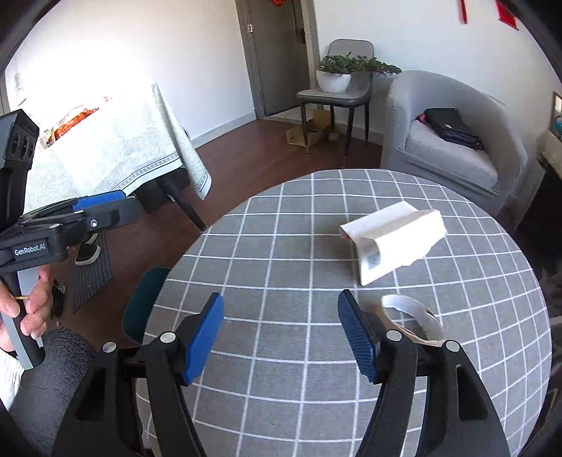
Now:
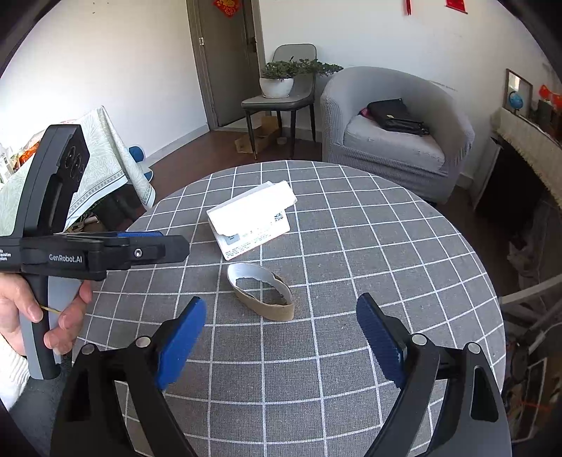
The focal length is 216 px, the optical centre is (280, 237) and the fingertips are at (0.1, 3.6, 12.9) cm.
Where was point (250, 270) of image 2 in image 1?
[402, 302]
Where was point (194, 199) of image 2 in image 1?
[298, 203]
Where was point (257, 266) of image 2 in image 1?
[408, 298]
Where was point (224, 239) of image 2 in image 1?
[367, 262]
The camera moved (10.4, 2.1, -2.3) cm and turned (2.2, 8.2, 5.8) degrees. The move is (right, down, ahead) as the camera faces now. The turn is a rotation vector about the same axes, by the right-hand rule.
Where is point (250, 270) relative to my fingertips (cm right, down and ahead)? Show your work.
Same point in image 1: (402, 302)
Lens distortion: too large to triangulate
Depth by eye ~ 18.6 cm
Right of the camera = (x - centre x) * depth / focal length = (250 - 280) * 18.6 / 216 = -2.6 cm
Down from the camera = (y - centre y) * depth / focal length = (270 - 237) * 18.6 / 216 = 2.8 cm
Offset = (right, down, depth) - fingertips = (-2.6, 2.8, 18.6) - (0.1, 3.6, 12.9) = (-2.7, -0.8, 5.7) cm
Is that point where the fingertips would close? no
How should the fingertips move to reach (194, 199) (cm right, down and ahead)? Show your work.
Same point in image 1: (298, 203)
Lens distortion: too large to triangulate
Depth by eye ~ 28.8 cm
Right of the camera ~ -12.2 cm
Down from the camera ~ -5.3 cm
Offset = (right, down, depth) - fingertips = (-12.2, -5.3, 28.8) - (0.1, 3.6, 12.9) = (-12.3, -8.9, 15.9) cm
Is that point where the fingertips would close? no
